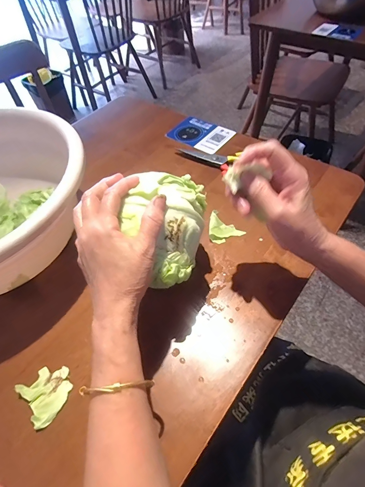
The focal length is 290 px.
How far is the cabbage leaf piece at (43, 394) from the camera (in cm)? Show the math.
Edge pixels: (17, 394), (68, 368)
Actual size ≈ 6.4 cm
Size in the image = √((68 - 17)² + (394 - 368)²) = 57 px
Distance from the camera = focal length × actual size / size in the image = 290 × 6.4 / 57 = 32.6 cm
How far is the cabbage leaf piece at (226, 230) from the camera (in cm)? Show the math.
Edge pixels: (211, 212), (244, 235)
Actual size ≈ 6.0 cm
Size in the image = √((244 - 211)² + (235 - 212)²) = 40 px
Distance from the camera = focal length × actual size / size in the image = 290 × 6.0 / 40 = 43.5 cm
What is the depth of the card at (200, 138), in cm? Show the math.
Edge pixels: (166, 136), (235, 132)
Actual size ≈ 14.6 cm
Size in the image = √((235 - 166)² + (136 - 132)²) = 69 px
Distance from the camera = focal length × actual size / size in the image = 290 × 14.6 / 69 = 61.4 cm
